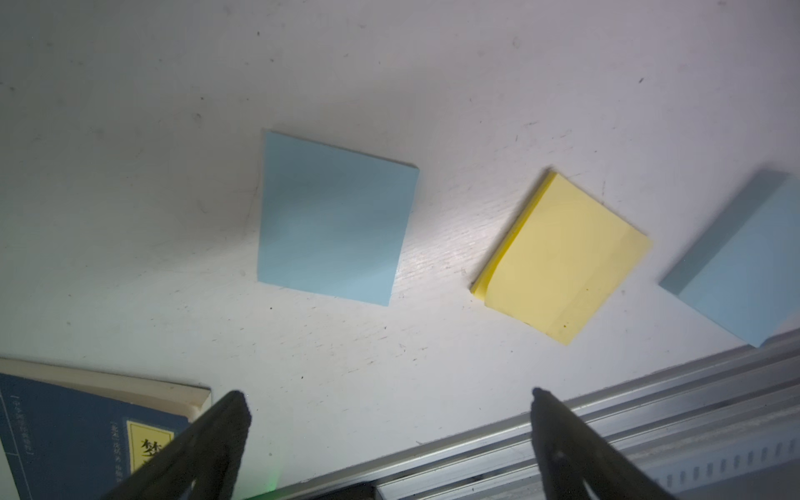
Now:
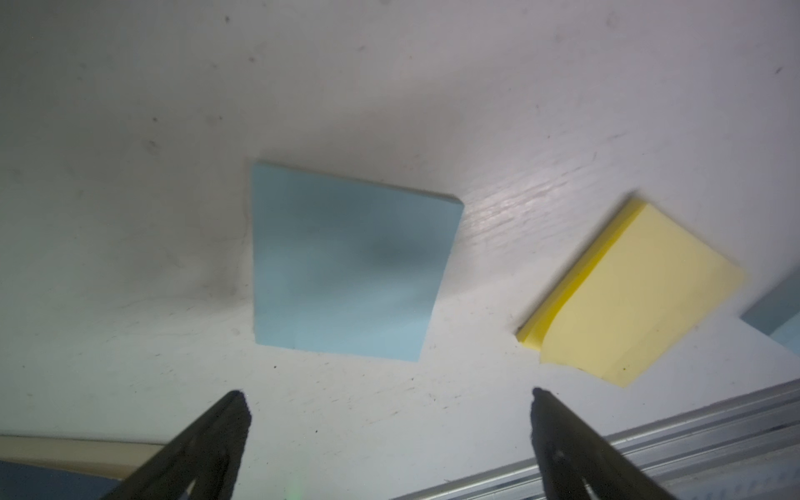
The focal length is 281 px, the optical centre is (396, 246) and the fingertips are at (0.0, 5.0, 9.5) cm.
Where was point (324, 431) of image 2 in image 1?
[309, 378]
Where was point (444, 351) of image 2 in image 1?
[410, 300]
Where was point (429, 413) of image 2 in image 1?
[401, 364]
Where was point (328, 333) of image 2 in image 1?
[315, 277]
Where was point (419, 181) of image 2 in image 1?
[387, 152]
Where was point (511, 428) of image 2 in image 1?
[475, 387]
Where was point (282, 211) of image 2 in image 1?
[285, 171]
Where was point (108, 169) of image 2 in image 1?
[163, 133]
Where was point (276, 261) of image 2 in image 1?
[278, 213]
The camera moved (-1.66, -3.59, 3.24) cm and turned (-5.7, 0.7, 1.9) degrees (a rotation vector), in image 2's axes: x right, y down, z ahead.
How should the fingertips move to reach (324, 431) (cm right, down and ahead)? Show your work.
Match in image 1: (309, 378)
Lens distortion: small
Corrected for the turn = (309, 378) rotated by (5.7, -0.7, -1.9) degrees = (313, 348)
Disparity in y = 348 - 431 = -83 px
Pixels from centre = 348 - 246 = 102 px
Depth = (focal length * move down - pixels from centre * move ahead) / disparity = (281 * (-3.59) - 102 * 3.24) / (-83) = (-1008.79 - 330.48) / (-83) = -1339.27 / (-83) = 16.1 cm
Right of the camera ~ -4.1 cm
Down from the camera ~ 10.0 cm
Offset = (right, down, depth) - fingertips = (-4.1, 10.0, 16.1) - (0.0, 5.0, 9.5) = (-4.1, 5.0, 6.6) cm
If I closed now, would that point be between the fingertips? no
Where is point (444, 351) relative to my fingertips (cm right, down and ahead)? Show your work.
Match in image 1: (410, 300)
Lens distortion: small
Corrected for the turn = (410, 300) rotated by (5.7, -0.7, -1.9) degrees = (408, 271)
Disparity in y = 271 - 351 = -80 px
Pixels from centre = 271 - 246 = 25 px
Depth = (focal length * move down - pixels from centre * move ahead) / disparity = (281 * (-3.59) - 25 * 3.24) / (-80) = (-1008.79 - 81) / (-80) = -1089.79 / (-80) = 13.6 cm
Right of the camera ~ 2.4 cm
Down from the camera ~ 4.7 cm
Offset = (right, down, depth) - fingertips = (2.4, 4.7, 13.6) - (0.0, 5.0, 9.5) = (2.4, -0.3, 4.1) cm
If I closed now, would that point be between the fingertips? no
